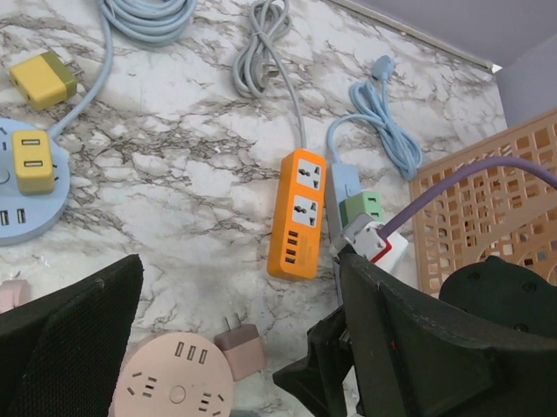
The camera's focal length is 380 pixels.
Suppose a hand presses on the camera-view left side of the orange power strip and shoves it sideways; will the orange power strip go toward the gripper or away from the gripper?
away from the gripper
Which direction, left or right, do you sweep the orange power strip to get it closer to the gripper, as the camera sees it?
left
